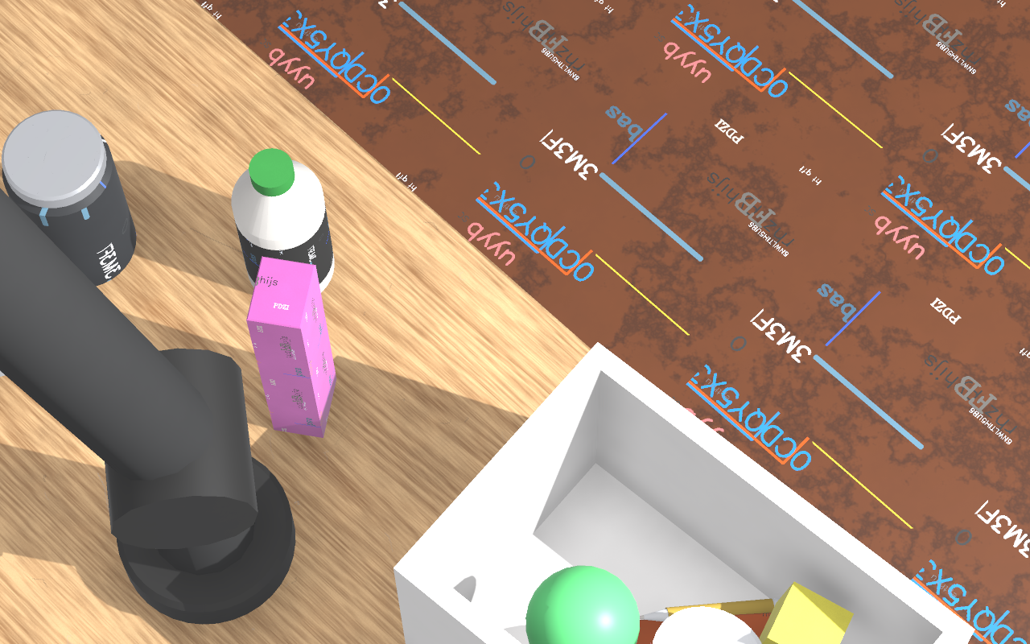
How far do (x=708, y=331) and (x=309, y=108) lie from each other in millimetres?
832

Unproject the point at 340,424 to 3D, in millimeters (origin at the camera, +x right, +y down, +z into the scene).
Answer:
(-123, 73, 1853)

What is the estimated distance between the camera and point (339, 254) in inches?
75.10

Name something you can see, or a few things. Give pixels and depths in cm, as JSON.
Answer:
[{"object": "jar", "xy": [71, 191], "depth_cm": 177.1}, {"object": "bottle", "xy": [282, 215], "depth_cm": 178.4}]

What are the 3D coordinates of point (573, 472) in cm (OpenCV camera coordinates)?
(4.0, 10.4, 180.0)

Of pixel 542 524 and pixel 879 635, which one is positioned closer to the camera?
pixel 879 635

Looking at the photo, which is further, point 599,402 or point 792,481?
point 792,481

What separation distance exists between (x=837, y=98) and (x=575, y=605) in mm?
1269

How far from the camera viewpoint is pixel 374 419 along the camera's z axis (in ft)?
6.084

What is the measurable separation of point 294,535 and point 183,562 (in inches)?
3.59

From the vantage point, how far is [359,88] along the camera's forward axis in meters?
2.811

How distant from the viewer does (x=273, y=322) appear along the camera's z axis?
167.6 centimetres

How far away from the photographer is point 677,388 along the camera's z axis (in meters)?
2.666

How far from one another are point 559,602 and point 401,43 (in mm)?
1288

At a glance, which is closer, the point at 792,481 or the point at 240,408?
the point at 240,408

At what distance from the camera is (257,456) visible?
1.844 metres

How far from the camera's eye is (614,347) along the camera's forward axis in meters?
2.686

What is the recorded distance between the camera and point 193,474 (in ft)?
5.256
